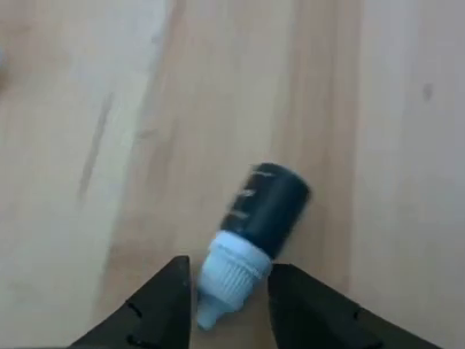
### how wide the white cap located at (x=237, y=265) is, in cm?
1.4 cm

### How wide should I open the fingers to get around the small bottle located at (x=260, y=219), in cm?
1.6 cm

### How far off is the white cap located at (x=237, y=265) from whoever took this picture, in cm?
9.6 cm

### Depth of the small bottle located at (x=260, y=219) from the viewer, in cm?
9.6 cm

